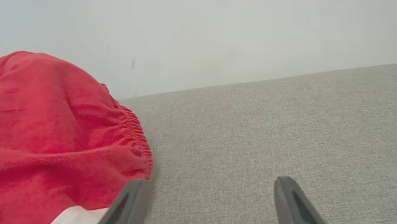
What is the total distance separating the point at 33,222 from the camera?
154mm

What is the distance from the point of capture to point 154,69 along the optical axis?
60.6 centimetres

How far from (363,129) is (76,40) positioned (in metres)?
0.493

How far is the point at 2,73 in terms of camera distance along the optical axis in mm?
227

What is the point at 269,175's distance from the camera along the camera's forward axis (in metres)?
0.246

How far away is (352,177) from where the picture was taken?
0.760 ft

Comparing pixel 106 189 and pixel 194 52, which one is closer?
pixel 106 189

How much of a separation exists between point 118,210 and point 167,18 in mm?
512

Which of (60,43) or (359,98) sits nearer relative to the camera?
(359,98)

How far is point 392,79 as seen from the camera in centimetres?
38.5

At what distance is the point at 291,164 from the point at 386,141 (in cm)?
9.0

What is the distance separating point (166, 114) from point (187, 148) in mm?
90

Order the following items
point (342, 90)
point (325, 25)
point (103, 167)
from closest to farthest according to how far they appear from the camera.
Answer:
point (103, 167) < point (342, 90) < point (325, 25)

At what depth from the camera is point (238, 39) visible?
57.8cm

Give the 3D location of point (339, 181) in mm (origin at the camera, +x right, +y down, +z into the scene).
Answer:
(108, 52, 228)

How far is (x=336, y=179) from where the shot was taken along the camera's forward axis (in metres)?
0.233

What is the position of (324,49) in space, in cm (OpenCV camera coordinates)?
(22.3, -11.0, 57.6)

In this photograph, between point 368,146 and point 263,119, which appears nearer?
point 368,146

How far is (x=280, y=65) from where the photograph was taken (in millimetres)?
591

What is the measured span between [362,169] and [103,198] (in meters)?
0.195

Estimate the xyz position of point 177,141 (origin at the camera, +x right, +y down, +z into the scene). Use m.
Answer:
(-0.020, 0.029, 0.313)

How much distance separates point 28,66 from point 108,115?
2.24 inches

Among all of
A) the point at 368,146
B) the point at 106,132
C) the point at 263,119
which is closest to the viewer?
the point at 106,132
